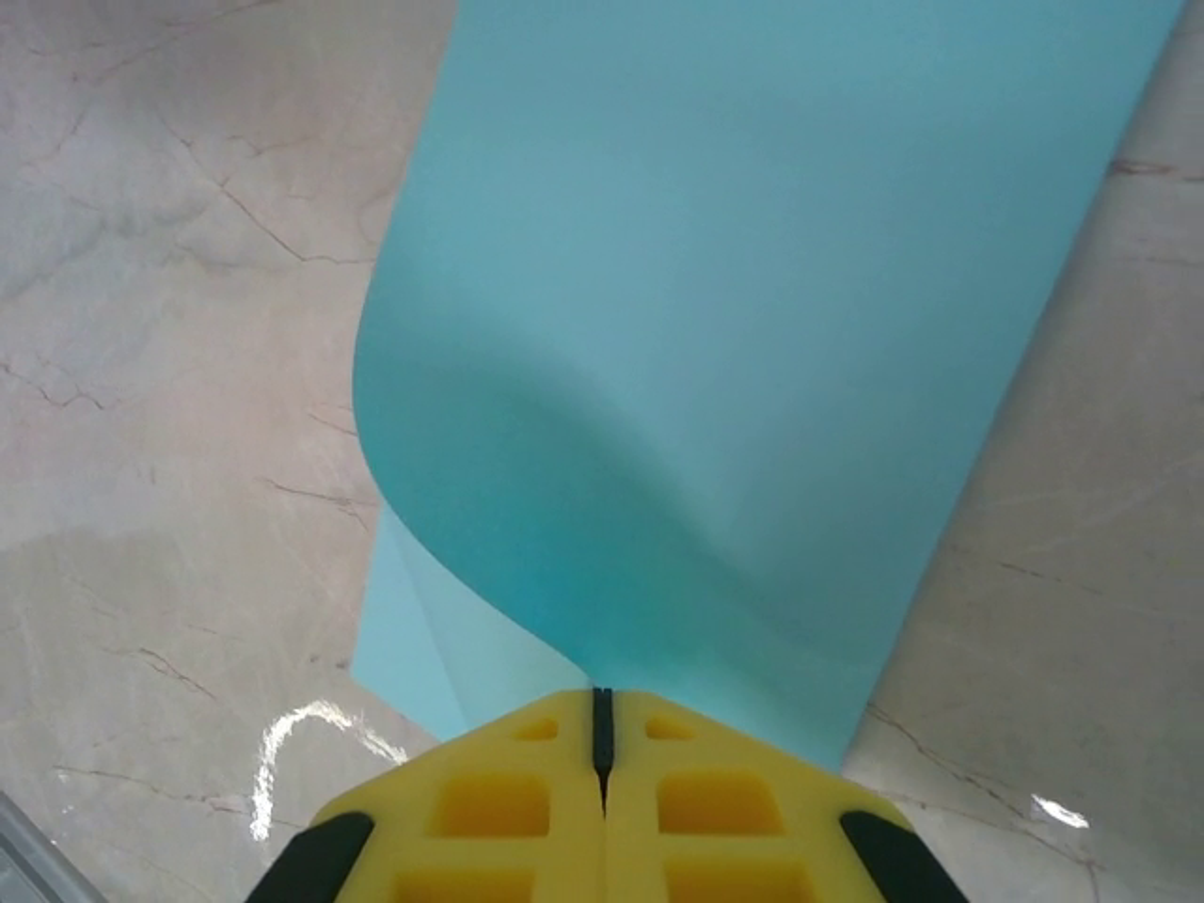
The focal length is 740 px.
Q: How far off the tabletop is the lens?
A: It's 0.105 m up.
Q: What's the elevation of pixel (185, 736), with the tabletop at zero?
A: It's 0.000 m up.
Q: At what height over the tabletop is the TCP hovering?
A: The drop is 0.028 m.
